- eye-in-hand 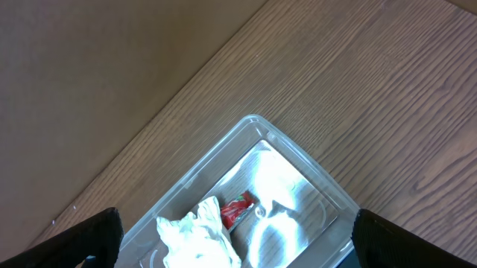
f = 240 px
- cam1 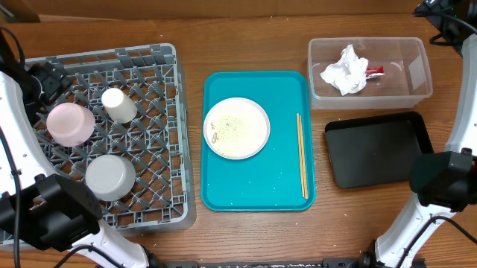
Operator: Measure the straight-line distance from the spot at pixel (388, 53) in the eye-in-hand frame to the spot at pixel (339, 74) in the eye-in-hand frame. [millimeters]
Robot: 76 millimeters
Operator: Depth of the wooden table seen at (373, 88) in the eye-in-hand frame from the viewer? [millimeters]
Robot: 361 millimeters
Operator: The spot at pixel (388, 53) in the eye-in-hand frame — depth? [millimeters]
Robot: 366 millimeters
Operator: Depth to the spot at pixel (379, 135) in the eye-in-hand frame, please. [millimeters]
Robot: 346 millimeters
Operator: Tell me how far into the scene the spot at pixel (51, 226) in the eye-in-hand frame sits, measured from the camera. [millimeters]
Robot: 453 millimeters
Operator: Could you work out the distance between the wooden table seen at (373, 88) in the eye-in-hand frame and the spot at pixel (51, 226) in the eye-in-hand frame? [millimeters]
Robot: 615 millimeters
